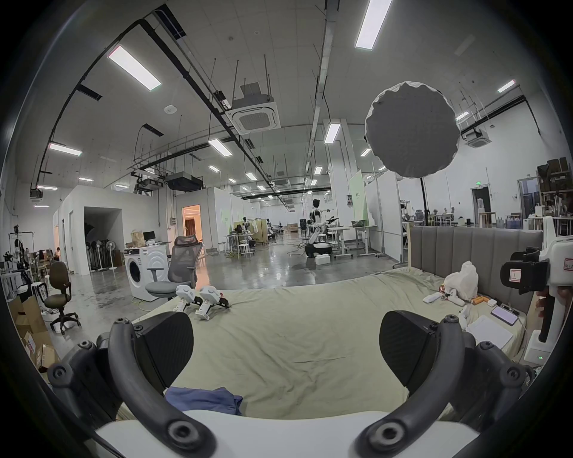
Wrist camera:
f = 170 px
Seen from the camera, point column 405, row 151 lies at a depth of 42.4 in.
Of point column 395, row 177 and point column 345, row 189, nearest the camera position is point column 395, row 177.
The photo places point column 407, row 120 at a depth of 35.0 in.
